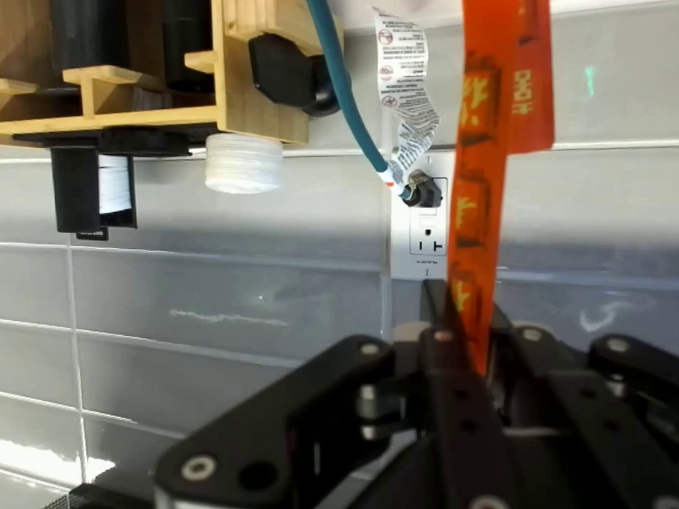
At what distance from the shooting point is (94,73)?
399 mm

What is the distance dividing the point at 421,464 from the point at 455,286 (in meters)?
0.067

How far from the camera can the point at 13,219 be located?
0.649 metres

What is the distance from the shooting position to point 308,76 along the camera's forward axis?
376 mm

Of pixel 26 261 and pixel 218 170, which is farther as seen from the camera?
pixel 26 261

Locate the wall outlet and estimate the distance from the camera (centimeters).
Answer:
(428, 232), 43.2 centimeters

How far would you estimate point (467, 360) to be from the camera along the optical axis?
0.374 ft

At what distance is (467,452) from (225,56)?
0.325m

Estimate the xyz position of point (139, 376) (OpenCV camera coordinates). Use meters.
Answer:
(-0.228, 0.140, 0.601)

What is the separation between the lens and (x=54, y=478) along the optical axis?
694mm

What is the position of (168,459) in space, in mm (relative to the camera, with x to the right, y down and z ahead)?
(-28, 34, 86)

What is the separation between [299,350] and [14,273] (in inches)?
15.96

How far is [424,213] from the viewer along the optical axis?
430 mm

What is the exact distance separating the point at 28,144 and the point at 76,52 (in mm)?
93

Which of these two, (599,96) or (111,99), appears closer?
(599,96)

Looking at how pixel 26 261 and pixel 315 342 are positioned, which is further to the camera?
pixel 26 261

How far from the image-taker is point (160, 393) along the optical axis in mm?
591

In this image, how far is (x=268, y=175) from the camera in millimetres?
412
